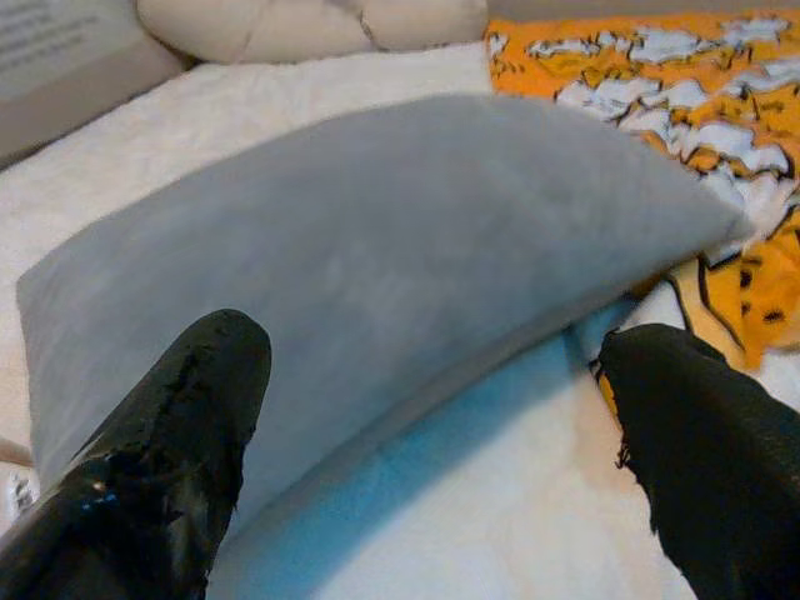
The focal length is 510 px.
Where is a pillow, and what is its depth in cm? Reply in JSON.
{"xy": [374, 238], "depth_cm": 22.9}
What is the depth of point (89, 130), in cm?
86.6
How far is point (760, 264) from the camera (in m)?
0.350
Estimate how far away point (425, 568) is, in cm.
25.5
